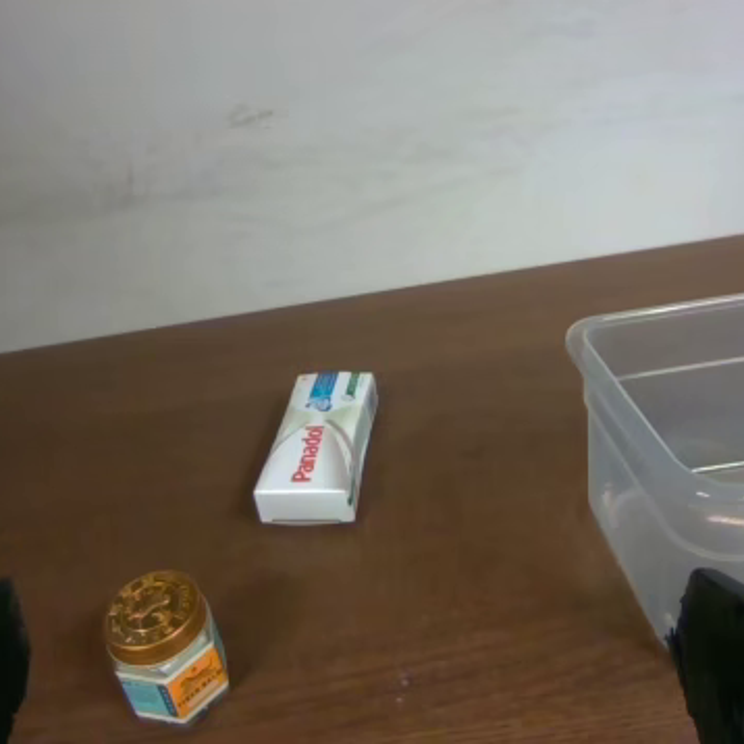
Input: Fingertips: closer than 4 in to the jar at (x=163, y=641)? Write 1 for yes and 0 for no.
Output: 0
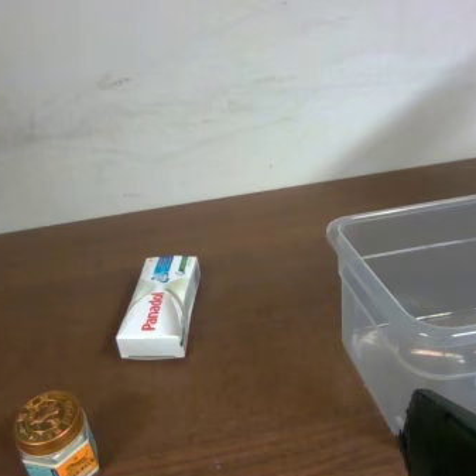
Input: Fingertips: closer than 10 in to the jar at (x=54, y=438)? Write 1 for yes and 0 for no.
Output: 1
